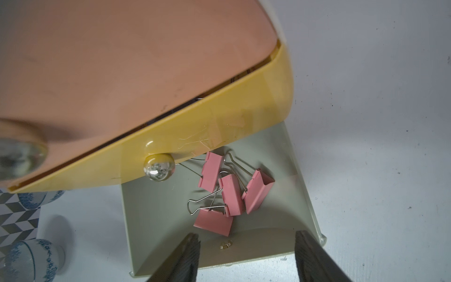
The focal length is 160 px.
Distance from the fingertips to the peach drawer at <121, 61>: 3.8 in.
